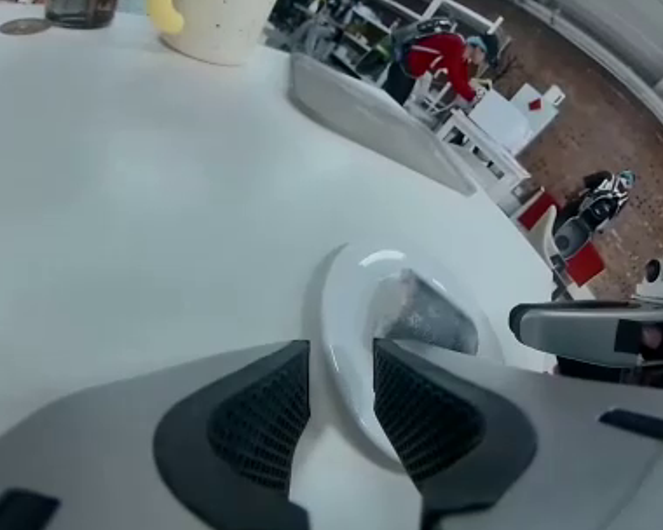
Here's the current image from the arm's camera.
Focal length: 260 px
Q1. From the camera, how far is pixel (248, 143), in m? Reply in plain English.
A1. Seen from the camera, pixel (248, 143) lies at a depth of 0.190 m.

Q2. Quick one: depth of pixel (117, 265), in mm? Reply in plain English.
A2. Pixel (117, 265) is at a depth of 101 mm.

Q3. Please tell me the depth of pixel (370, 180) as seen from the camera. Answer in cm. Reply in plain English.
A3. Measured from the camera, pixel (370, 180) is 25.7 cm away.

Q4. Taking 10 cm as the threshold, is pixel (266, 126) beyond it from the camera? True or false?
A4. True

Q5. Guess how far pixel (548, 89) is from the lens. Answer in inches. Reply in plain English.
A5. In camera coordinates, pixel (548, 89) has a depth of 91.8 in.

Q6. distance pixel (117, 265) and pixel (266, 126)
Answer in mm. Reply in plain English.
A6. Pixel (117, 265) and pixel (266, 126) sit about 174 mm from each other.

